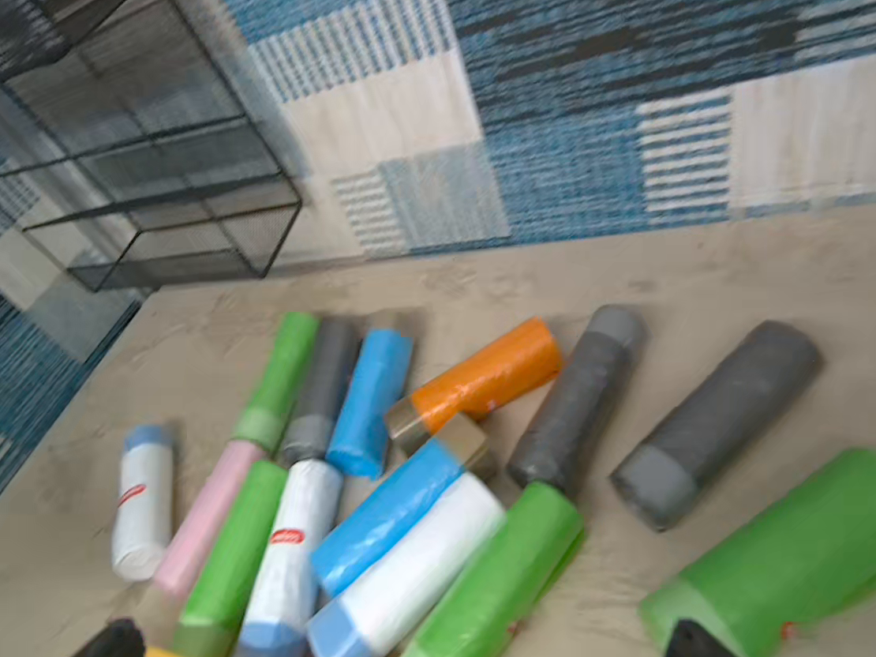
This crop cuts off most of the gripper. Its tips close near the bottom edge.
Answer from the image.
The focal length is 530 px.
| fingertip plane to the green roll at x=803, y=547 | 14.1cm |
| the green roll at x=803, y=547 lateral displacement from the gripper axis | right by 20.4cm |
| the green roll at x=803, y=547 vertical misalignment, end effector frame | down by 11.7cm |
